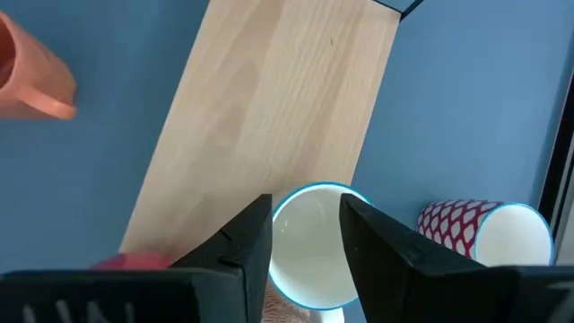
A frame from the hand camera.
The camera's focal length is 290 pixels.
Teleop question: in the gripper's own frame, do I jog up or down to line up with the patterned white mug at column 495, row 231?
down
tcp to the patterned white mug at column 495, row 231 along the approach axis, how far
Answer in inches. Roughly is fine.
5
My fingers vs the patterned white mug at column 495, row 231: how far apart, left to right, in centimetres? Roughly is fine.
right by 19
